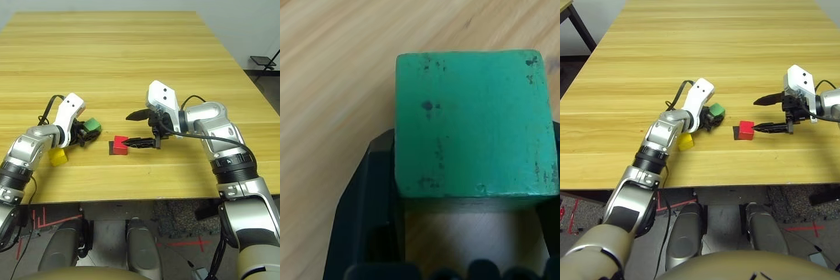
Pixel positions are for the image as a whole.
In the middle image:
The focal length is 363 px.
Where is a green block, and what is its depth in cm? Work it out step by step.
Pixel: (475, 124)
Edges: (395, 132), (553, 128)
Size in pixels = √((553 − 395)² + (132 − 128)²) = 158 px
True size ≈ 4.3 cm
Distance = focal length × true size / size in pixels = 363 × 4.3 / 158 = 9.9 cm
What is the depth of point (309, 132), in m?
0.15
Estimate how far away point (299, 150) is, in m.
0.15
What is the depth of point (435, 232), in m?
0.14
